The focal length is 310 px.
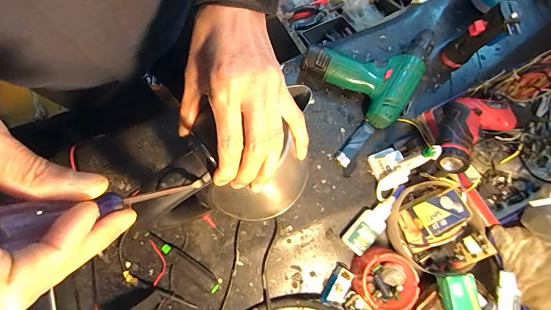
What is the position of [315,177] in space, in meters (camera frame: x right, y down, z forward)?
(0.064, 0.037, 0.489)

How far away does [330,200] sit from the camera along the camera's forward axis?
0.483m

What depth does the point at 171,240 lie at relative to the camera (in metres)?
0.462

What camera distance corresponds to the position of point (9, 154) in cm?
13.9

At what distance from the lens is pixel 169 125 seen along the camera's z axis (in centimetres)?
50.7

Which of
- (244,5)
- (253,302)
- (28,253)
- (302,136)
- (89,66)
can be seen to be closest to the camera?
(28,253)

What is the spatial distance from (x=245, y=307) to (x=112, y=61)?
393 mm

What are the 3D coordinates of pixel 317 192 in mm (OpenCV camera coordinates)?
(68, 60, 485)

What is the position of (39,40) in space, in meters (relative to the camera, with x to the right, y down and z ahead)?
(-0.217, -0.106, 0.281)

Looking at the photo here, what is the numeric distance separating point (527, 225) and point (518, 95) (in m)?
0.223

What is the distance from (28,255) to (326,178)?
412 mm

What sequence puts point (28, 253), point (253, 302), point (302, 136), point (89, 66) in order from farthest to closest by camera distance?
1. point (253, 302)
2. point (89, 66)
3. point (302, 136)
4. point (28, 253)

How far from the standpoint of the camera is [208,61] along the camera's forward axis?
25.6 centimetres

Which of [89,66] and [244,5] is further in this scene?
[89,66]

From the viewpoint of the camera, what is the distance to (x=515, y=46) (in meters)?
0.546

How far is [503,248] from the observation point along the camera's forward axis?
1.443 ft

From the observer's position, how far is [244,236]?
472mm

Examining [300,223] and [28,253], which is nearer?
[28,253]

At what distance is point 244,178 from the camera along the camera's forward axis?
26.0 cm

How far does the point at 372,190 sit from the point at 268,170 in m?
0.273

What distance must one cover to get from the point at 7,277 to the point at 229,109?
162 mm

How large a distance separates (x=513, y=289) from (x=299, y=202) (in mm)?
293

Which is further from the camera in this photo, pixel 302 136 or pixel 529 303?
pixel 529 303
